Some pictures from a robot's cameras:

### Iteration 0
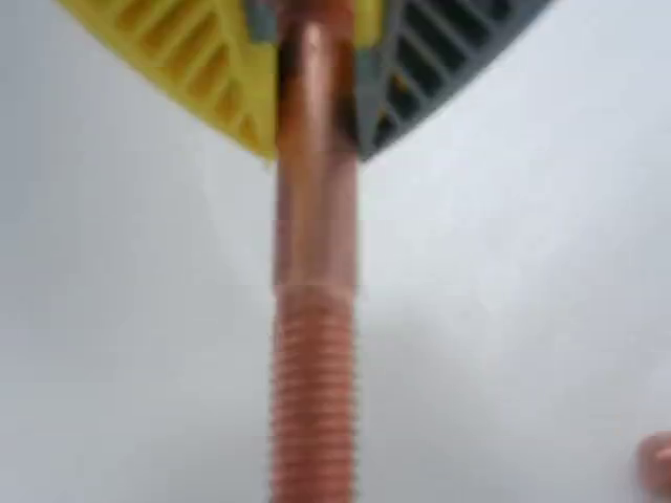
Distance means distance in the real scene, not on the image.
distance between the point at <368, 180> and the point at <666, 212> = 10.2 cm.
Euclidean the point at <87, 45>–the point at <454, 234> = 13.5 cm.
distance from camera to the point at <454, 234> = 17.0 cm.
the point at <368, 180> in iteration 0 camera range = 16.3 cm.

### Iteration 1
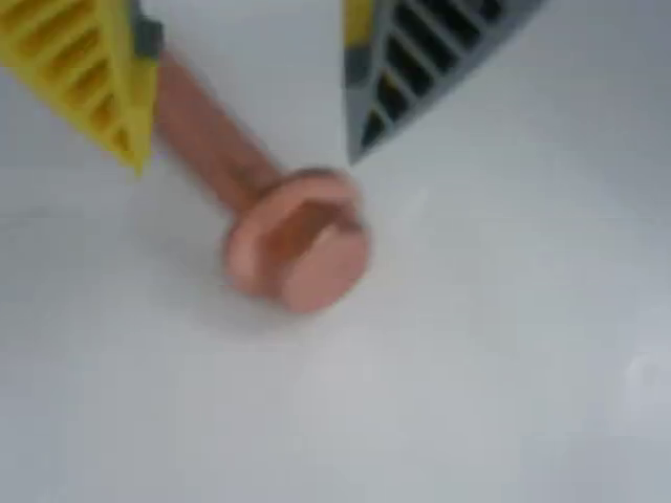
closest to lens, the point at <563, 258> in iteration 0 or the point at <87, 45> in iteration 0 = The point at <87, 45> in iteration 0.
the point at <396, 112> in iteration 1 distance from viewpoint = 8.3 cm.
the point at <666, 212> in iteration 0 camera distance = 16.3 cm.
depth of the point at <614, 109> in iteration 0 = 15.1 cm.
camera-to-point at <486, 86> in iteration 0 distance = 14.9 cm.
